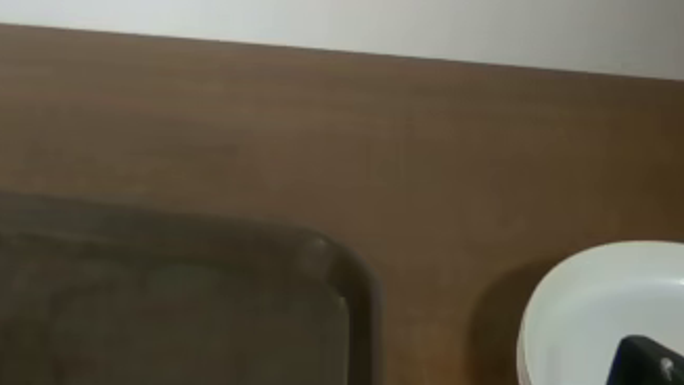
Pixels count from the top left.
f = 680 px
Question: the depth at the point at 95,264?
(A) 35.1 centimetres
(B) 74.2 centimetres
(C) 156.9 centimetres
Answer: A

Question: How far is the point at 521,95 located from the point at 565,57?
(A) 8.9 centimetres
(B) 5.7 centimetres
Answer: A

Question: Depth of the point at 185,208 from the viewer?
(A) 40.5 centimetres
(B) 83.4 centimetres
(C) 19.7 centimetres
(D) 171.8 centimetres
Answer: A

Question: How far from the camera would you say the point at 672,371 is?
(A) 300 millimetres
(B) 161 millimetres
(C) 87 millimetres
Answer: C

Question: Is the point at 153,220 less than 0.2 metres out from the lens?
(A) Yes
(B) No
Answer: B

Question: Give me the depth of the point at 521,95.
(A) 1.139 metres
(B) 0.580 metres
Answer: B

